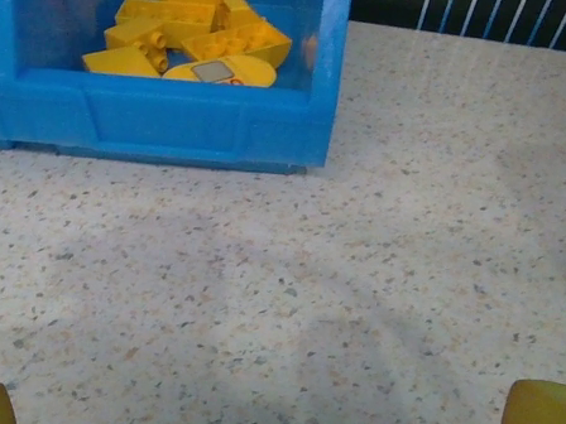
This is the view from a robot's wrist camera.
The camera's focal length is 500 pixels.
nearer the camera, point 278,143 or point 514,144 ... Point 278,143.
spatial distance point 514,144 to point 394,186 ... 9.3 cm.
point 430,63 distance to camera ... 37.0 cm.
